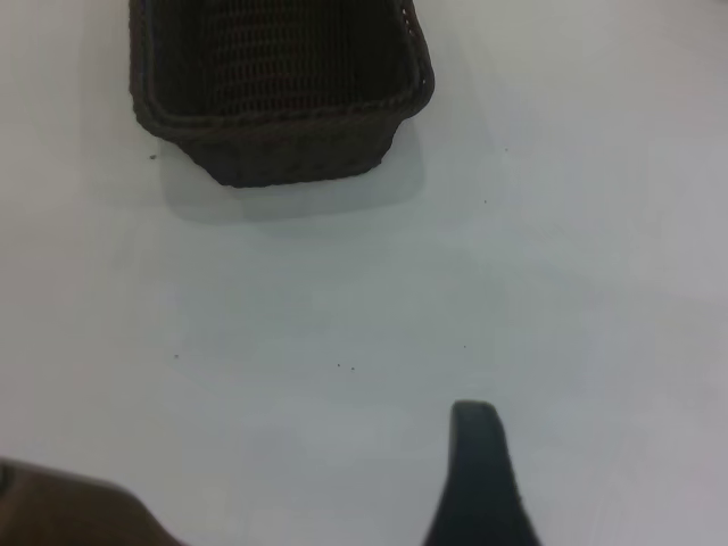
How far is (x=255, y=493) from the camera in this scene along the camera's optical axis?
1.372ft

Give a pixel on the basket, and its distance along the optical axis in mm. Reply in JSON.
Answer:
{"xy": [279, 125], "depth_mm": 424}

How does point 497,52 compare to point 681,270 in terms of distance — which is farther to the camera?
point 497,52

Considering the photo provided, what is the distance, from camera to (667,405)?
46.0 cm

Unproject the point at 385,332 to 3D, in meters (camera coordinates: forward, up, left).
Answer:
(0.476, -0.037, -0.019)

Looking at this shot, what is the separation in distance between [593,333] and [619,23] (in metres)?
0.33

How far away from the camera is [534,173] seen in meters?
0.56

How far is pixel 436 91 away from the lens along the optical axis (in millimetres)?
596

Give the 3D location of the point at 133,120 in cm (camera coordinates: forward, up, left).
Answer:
(56.0, 12.8, 18.0)

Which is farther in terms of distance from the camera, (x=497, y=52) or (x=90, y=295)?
(x=497, y=52)

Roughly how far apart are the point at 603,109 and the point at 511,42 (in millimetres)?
106

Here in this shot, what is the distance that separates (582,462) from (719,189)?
0.871 ft

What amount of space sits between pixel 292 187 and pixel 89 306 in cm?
17.2

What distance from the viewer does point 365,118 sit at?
43.2cm

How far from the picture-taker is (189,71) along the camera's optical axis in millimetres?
533

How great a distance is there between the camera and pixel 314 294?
0.49 m

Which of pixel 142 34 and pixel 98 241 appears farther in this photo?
pixel 98 241

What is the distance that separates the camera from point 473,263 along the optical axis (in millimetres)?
509
